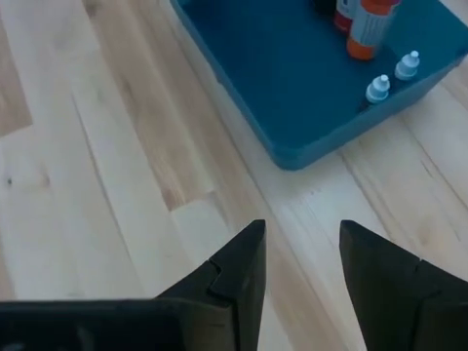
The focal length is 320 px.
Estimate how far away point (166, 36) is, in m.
0.339
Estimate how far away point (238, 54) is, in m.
0.328
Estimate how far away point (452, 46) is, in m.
0.262
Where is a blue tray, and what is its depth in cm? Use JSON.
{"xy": [290, 76], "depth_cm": 31.8}
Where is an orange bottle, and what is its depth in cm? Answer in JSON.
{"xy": [362, 35], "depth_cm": 29.2}
